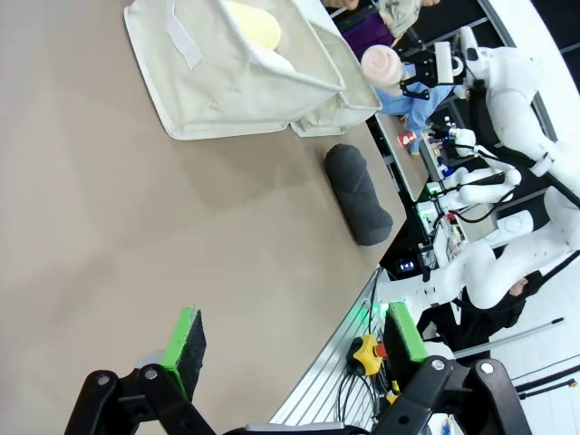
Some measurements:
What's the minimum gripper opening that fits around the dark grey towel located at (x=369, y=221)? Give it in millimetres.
about 76 millimetres
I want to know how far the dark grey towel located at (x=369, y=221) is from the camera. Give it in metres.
about 0.623 metres
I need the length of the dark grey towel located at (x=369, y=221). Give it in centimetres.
about 21.0 centimetres
